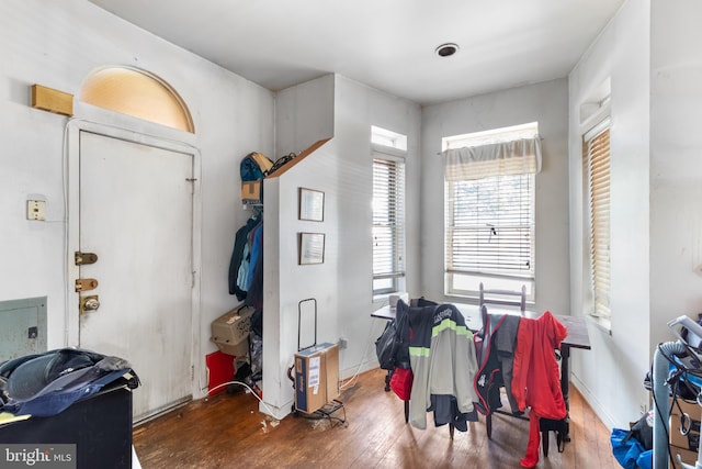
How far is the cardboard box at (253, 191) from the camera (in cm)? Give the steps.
Edge pixels: (251, 180), (251, 203)
Physical size: about 21.3 cm
Size in pixels = 203 - 180 = 23 px
Focal length: about 330 px
Distance = focal length * physical size / size in pixels = 330 * 21.3 / 23 = 305.6 cm
